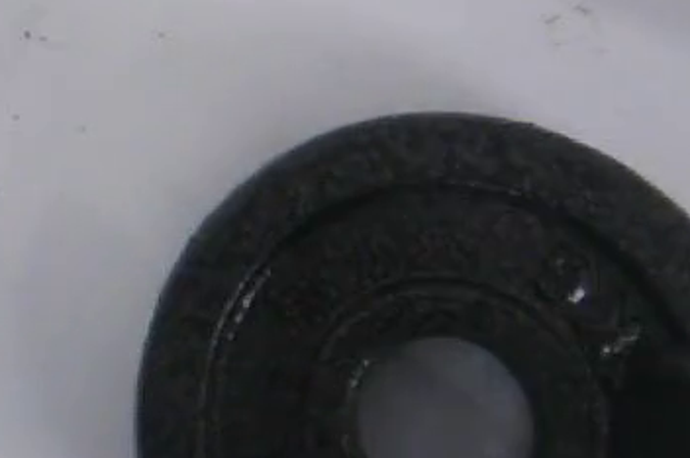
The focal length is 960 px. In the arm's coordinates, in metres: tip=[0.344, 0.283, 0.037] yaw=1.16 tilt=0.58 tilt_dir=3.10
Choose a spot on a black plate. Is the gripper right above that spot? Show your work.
Black plate: pixel (263, 363)
Going straight down, the gripper lands at: (246, 385)
Offset right in the image ≈ 0.003 m
Offset up in the image ≈ 0.003 m
Image right, in the arm's axes = (cos(yaw), sin(yaw)) = (cos(1.16), sin(1.16)) = (0.399, 0.917)
Image up, in the arm's axes = (-sin(yaw), cos(yaw)) = (-0.917, 0.399)
Move = offset right × image right + offset up × image up = 0.003 × (0.399, 0.917) + 0.003 × (-0.917, 0.399) = (-0.002, 0.004) m
Goal = tip + move = (0.344, 0.283) + (-0.002, 0.004) = (0.342, 0.287) m
Length of the move = √((-0.002)² + 0.004²) = 0.004 m
Lined up (within 0.02 m)? 0.004 < 0.02, so yes
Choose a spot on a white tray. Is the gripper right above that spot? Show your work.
White tray: pixel (187, 8)
Going straight down, the gripper lands at: (246, 385)
Offset right in the image ≈ -0.015 m
Offset up in the image ≈ 0.063 m
Image right, in the arm's axes = (cos(yaw), sin(yaw)) = (cos(1.16), sin(1.16)) = (0.399, 0.917)
Image up, in the arm's axes = (-sin(yaw), cos(yaw)) = (-0.917, 0.399)
Move = offset right × image right + offset up × image up = -0.015 × (0.399, 0.917) + 0.063 × (-0.917, 0.399) = (-0.064, 0.011) m
Goal = tip + move = (0.344, 0.283) + (-0.064, 0.011) = (0.280, 0.294) m
Length of the move = √((-0.064)² + 0.011²) = 0.065 m
Lined up (within 0.02 m)? 0.065 ≥ 0.02, so no
